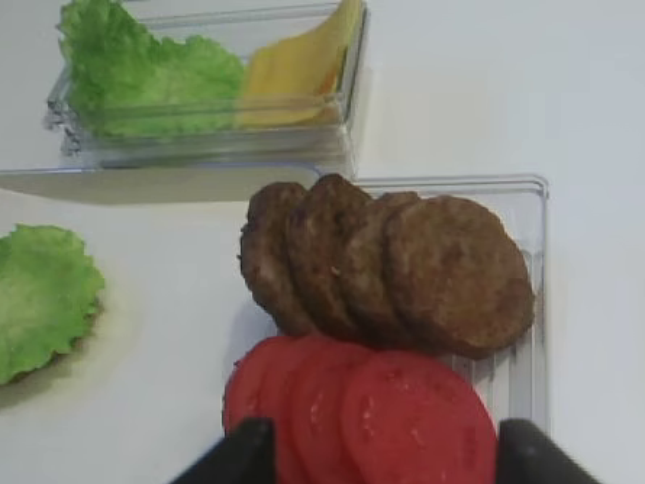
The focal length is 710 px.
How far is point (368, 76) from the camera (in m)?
0.53
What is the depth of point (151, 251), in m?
0.46
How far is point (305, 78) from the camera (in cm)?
46.9
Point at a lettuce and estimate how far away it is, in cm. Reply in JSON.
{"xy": [126, 68], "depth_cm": 49.7}
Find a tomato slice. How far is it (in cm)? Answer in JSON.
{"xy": [416, 426], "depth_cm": 33.6}
